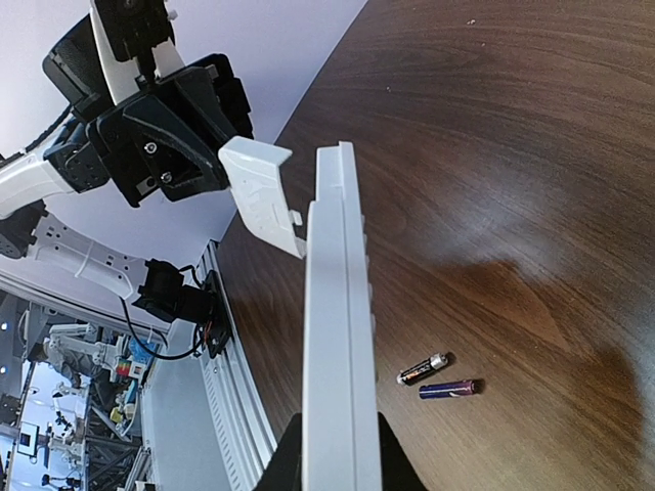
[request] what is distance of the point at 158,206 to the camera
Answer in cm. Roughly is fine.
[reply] 68 cm
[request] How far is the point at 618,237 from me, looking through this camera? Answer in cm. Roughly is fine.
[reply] 16 cm
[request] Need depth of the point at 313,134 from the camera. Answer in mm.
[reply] 541 mm
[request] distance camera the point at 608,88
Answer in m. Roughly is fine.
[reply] 0.19 m
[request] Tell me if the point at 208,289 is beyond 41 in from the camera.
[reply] nope
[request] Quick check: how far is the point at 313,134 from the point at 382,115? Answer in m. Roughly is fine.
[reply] 0.16 m
